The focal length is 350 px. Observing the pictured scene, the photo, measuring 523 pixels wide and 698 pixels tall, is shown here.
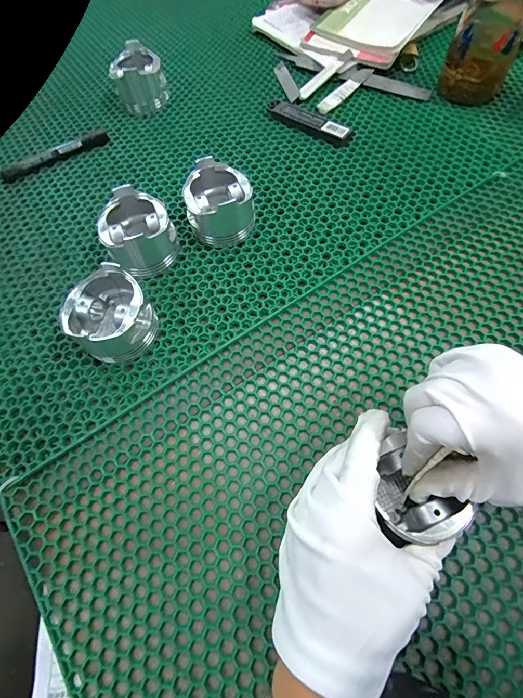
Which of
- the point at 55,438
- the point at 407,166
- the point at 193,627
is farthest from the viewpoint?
the point at 407,166

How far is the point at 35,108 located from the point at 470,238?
24.65 inches

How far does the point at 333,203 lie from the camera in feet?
1.318

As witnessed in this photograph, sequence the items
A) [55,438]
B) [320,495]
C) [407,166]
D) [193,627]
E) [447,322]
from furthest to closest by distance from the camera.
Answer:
[407,166] > [447,322] > [55,438] > [193,627] > [320,495]

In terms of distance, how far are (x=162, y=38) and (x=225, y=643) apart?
2.762 ft

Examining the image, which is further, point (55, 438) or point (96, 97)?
point (96, 97)

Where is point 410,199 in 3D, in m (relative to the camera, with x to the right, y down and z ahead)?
(0.170, -0.170, 0.398)

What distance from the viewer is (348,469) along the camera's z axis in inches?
8.54

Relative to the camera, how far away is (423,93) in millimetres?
474

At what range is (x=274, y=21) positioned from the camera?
56.1 centimetres

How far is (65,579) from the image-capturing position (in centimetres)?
25.9

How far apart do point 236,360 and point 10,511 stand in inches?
8.59

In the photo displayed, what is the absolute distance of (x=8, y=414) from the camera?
313 millimetres

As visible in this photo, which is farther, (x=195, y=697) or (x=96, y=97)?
(x=96, y=97)

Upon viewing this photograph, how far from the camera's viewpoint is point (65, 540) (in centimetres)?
27.0

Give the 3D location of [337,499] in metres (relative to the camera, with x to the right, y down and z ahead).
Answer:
(0.045, 0.090, 0.208)

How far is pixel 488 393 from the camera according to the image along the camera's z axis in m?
0.189

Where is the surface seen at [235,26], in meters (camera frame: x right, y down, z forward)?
(-0.045, -0.554, 0.598)

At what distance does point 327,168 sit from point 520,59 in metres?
0.352

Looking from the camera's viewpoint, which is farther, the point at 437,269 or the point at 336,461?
the point at 437,269

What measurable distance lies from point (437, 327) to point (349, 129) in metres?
0.288

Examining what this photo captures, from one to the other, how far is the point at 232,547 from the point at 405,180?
0.424m

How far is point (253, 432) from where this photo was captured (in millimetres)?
298
